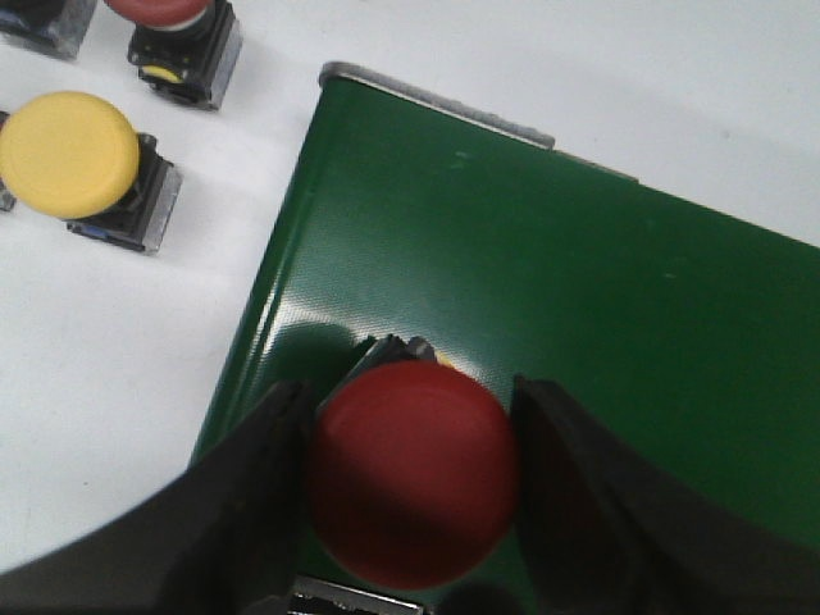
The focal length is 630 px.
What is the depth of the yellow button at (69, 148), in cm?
18.5
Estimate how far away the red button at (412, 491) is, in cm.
10.5
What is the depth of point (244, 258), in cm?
26.1
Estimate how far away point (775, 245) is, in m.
0.220
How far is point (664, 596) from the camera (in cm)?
6.6
